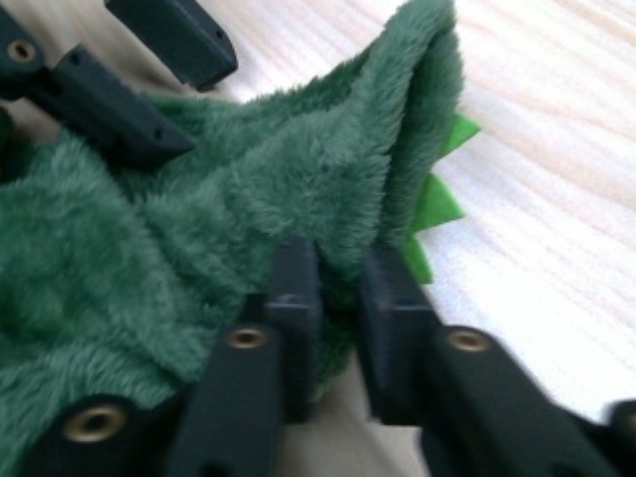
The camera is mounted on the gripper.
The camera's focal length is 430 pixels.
**Work out which of the garment at (x=66, y=259) and the surface at (x=285, y=320) is closer to the camera.**
the surface at (x=285, y=320)

**Is the surface at (x=607, y=231) farther from the camera than the surface at (x=404, y=56), or is it the other way around?**
the surface at (x=607, y=231)

**Could you estimate how far the surface at (x=575, y=106) is from the camera?**
14.6cm

**Estimate depth: the surface at (x=370, y=231).**
9.6cm

